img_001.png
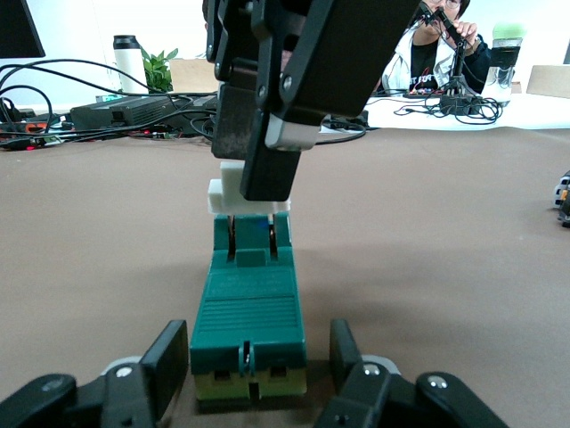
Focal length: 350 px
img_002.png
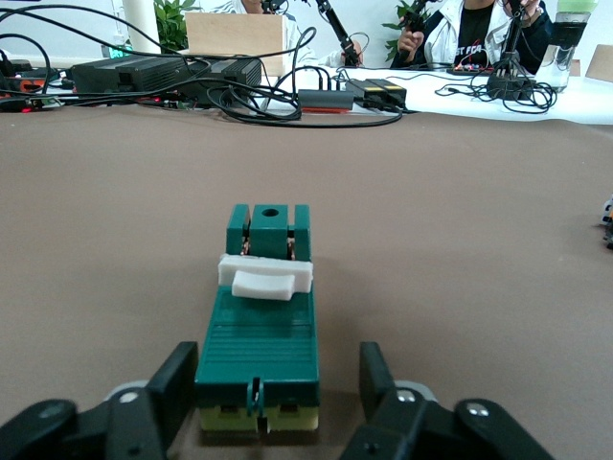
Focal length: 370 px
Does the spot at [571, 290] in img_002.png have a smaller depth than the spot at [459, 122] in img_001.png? Yes.
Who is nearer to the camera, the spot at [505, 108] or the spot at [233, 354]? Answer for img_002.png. spot at [233, 354]
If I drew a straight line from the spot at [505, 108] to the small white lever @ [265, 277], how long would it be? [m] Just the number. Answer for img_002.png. 0.757
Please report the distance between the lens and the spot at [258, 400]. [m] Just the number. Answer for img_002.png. 0.128
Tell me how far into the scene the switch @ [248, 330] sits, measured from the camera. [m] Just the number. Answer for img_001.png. 0.135
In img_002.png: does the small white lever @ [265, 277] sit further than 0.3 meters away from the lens No.
